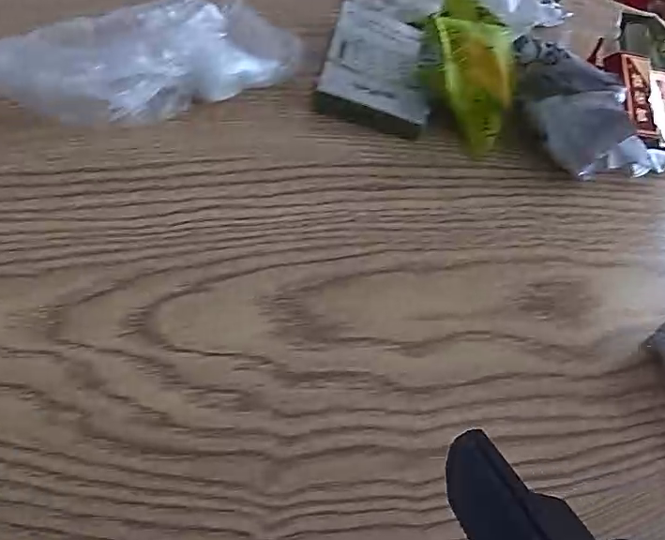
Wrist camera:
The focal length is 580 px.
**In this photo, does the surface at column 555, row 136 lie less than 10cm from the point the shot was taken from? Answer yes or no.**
no

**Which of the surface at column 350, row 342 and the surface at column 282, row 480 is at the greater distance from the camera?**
Probably the surface at column 350, row 342.

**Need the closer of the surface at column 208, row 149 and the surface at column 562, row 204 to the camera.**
The surface at column 208, row 149 is closest.

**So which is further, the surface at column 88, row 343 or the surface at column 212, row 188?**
That's the surface at column 212, row 188.

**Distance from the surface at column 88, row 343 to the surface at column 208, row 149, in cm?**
Close to 11.0cm.

